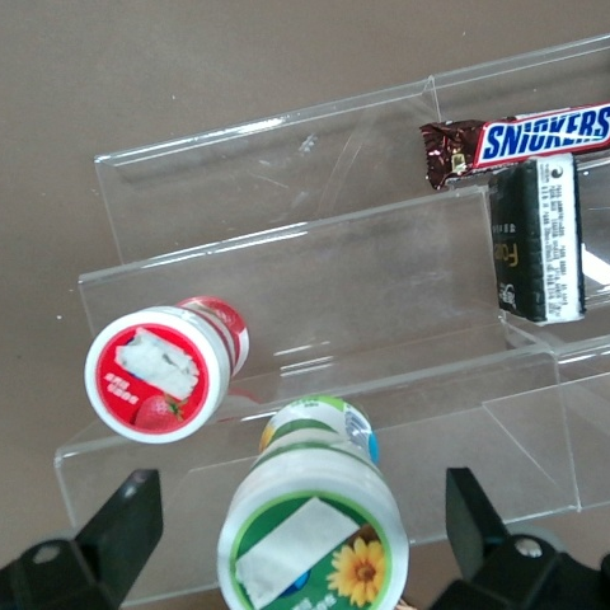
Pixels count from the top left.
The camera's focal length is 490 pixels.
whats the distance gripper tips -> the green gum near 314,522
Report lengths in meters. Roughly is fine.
0.02
